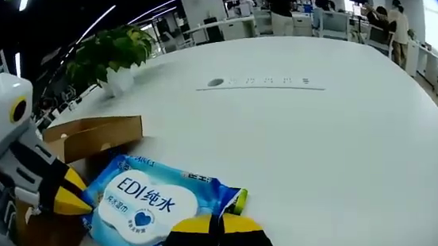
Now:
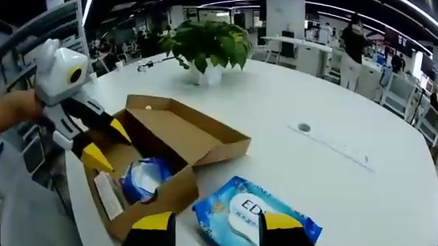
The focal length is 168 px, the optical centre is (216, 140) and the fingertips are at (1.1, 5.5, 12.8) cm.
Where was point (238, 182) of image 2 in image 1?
[120, 161]
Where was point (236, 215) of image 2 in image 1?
[106, 201]
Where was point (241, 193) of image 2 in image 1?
[122, 172]
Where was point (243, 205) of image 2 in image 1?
[119, 186]
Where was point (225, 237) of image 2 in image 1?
[101, 232]
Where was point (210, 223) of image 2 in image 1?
[92, 218]
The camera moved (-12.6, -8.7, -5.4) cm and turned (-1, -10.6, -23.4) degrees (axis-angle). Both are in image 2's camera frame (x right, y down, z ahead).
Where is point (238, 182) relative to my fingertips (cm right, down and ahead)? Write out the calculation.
In image 1: (120, 161)
Lens distortion: too large to triangulate
Depth ≈ 26.9 cm
Right of the camera = (x − centre x) × depth / focal length = (238 − 216) × 26.9 / 168 = 3.5 cm
Down from the camera = (y − centre y) × depth / focal length = (182 − 140) × 26.9 / 168 = 6.7 cm
From the fingertips = (right, down, depth) − fingertips = (3.5, 6.7, 26.9) − (1.1, 5.5, 12.8) = (2.4, 1.2, 14.1) cm
Between the fingers? no
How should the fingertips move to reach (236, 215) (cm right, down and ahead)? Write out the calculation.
In image 1: (106, 201)
Lens distortion: too large to triangulate
Depth ≈ 21.2 cm
Right of the camera ≈ 2.6 cm
Down from the camera ≈ 10.2 cm
From the fingertips = (right, down, depth) − fingertips = (2.6, 10.2, 21.2) − (1.1, 5.5, 12.8) = (1.5, 4.7, 8.4) cm
Between the fingers? no
